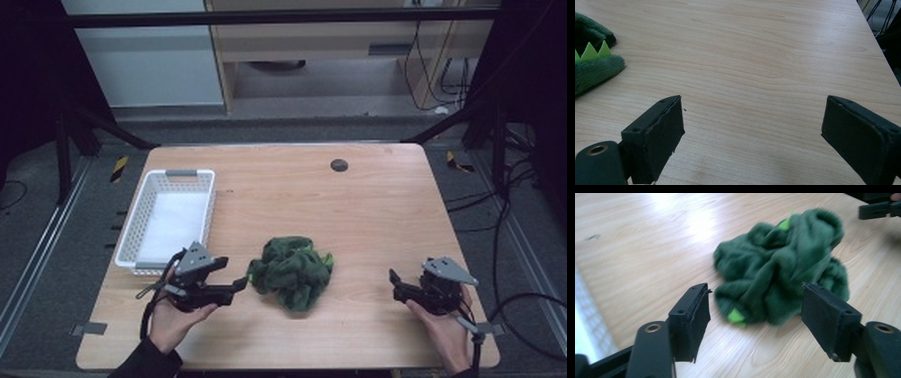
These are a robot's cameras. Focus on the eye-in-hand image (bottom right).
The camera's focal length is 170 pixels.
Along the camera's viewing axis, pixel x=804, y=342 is 7.4 in out.
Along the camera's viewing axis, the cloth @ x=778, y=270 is 6.2 in out.
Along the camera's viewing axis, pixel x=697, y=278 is 9.1 in out.
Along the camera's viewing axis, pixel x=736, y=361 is 6.7 in out.
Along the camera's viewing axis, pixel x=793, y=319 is 8.0 in out.
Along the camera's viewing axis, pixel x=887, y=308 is 9.0 in out.
